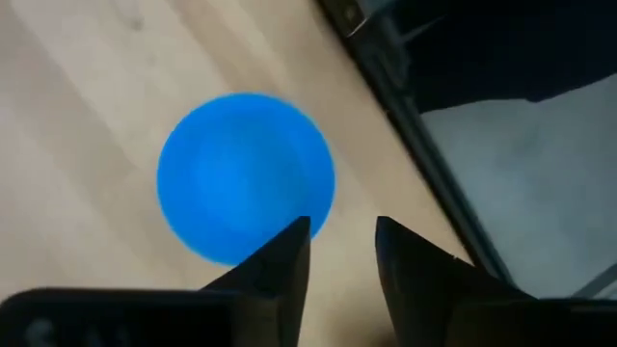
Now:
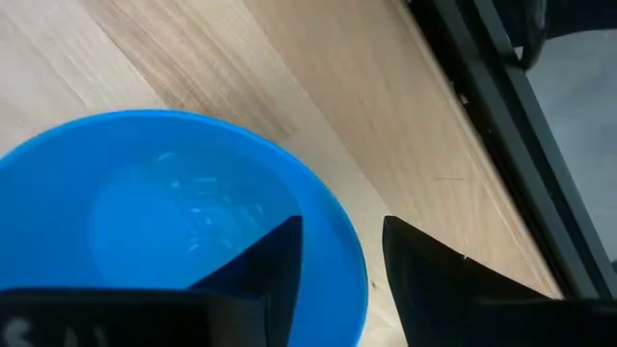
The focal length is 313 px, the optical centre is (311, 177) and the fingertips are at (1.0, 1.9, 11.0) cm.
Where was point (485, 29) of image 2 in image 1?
[386, 74]
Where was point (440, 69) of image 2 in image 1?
[376, 101]
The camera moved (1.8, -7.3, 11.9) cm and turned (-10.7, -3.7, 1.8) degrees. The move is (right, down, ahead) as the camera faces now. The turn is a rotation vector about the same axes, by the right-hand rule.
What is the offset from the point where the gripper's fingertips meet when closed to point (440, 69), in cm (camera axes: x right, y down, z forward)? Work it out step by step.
Same point in image 1: (376, 101)
Lens distortion: small
Without the rotation = (376, 101) rotated by (10.7, 3.7, -1.8) degrees = (399, 31)
Disparity in x = 399 - 440 = -41 px
Pixels from centre = 399 - 311 = 88 px
Depth = (focal length × move right - pixels from centre × move ahead) / disparity = (313 × 1.8 - 88 × 11.9) / (-41) = (563.4 - 1047.2) / (-41) = -483.8 / (-41) = 11.8 cm
Right of the camera = (x - centre x) × depth / focal length = (440 - 311) × 11.8 / 313 = 4.9 cm
Down from the camera = (y - centre y) × depth / focal length = (69 - 177) × 11.8 / 313 = -4.1 cm
From the fingertips = (right, down, depth) - fingertips = (4.9, -4.1, 11.8) - (1.0, 1.9, 11.0) = (3.9, -6.0, 0.8) cm
Between the fingers? no
